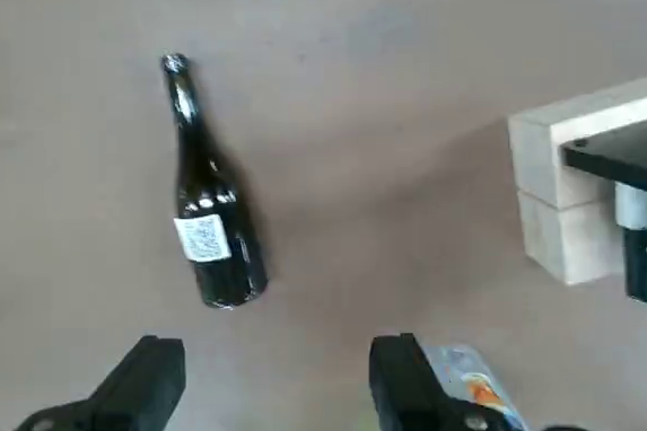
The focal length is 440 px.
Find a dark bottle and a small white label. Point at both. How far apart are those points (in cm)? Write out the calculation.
Dark bottle: at (224, 271), depth ≈ 50.3 cm
Small white label: at (203, 238), depth ≈ 49.0 cm
Offset across the image ≈ 4.4 cm
Depth offset = 50.3 − 49.0 = 1.3 cm
Total distance = √(offset across the image² + depth offset²) = √(4.4² + 1.3²) = 4.6 cm
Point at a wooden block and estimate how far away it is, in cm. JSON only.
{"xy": [591, 208], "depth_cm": 48.8}
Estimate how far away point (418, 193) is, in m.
0.577
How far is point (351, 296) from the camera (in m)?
0.615
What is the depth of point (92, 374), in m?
0.632
